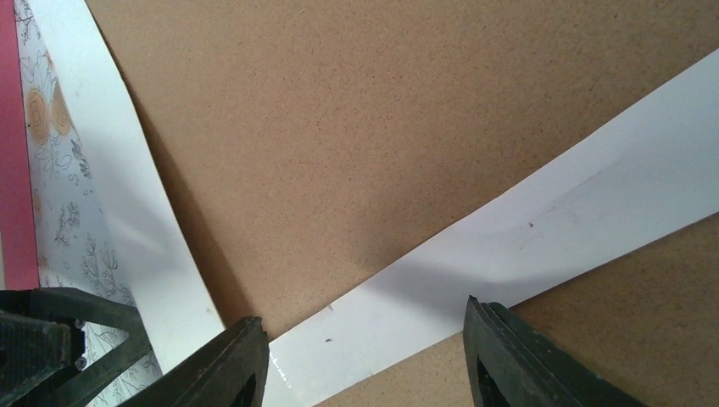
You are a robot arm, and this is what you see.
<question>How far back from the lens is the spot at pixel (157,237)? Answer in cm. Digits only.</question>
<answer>17.1</answer>
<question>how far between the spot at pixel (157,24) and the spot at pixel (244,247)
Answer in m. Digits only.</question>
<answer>0.105</answer>
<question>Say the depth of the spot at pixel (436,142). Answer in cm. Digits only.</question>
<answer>9.7</answer>
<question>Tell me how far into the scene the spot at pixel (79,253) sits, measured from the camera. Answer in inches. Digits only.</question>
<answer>9.6</answer>
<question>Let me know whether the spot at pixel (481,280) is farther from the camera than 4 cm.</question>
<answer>Yes.</answer>
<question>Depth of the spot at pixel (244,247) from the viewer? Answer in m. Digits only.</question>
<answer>0.145</answer>
